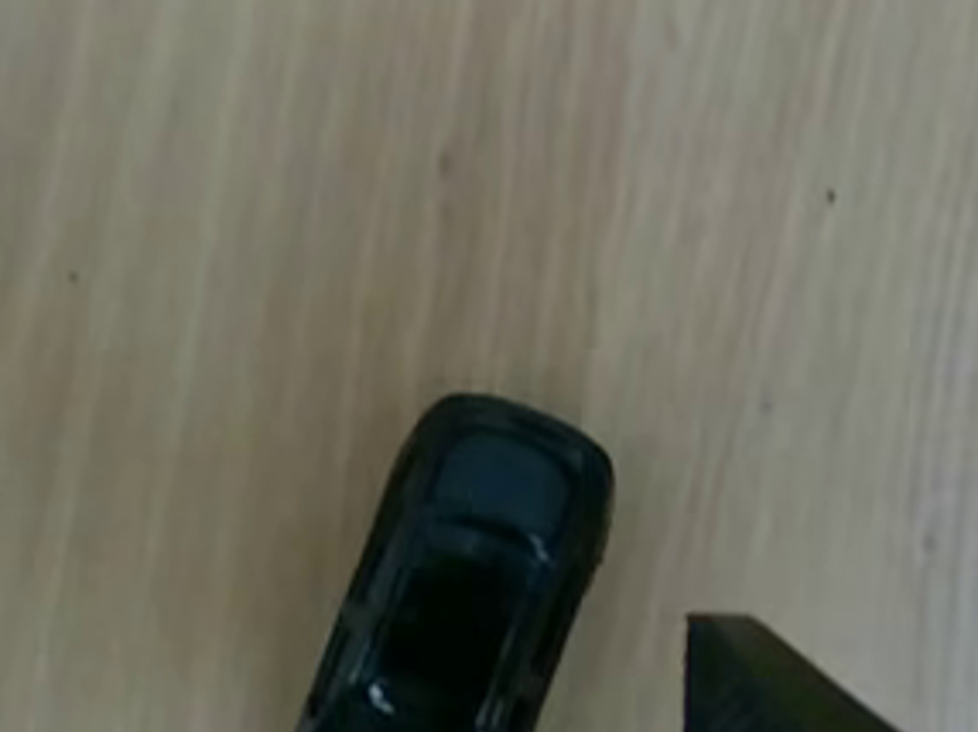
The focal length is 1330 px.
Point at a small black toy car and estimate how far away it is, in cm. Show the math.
Position in the image: (422, 706)
Edges: (337, 629), (539, 704)
Apparent size = √((539 − 337)² + (704 − 629)²) = 215 px
Real size ≈ 2.6 cm
Distance = focal length × real size / apparent size = 1330 × 2.6 / 215 = 16.1 cm
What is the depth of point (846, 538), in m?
0.18
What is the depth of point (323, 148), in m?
0.18
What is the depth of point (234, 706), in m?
0.18
